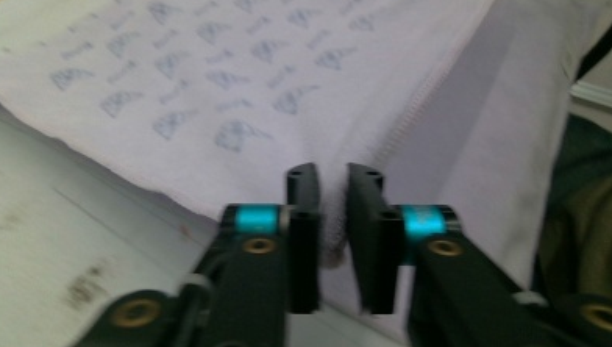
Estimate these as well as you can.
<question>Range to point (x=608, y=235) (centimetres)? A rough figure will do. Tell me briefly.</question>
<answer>From where the picture was taken, point (x=608, y=235) is about 24 centimeters away.</answer>
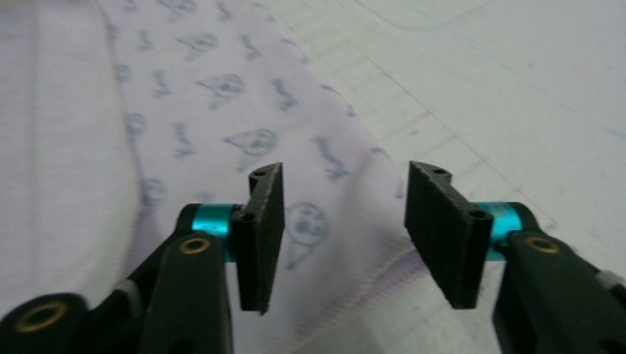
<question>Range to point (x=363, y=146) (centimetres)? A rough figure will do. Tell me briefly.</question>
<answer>From where the picture was taken, point (x=363, y=146) is about 17 centimeters away.</answer>
